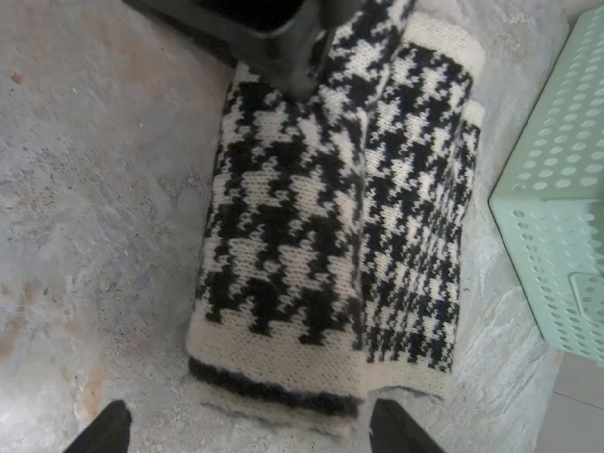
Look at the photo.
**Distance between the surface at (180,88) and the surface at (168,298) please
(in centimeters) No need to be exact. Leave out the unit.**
10

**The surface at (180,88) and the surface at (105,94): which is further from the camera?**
surface at (180,88)

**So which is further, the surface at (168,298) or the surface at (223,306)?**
surface at (168,298)

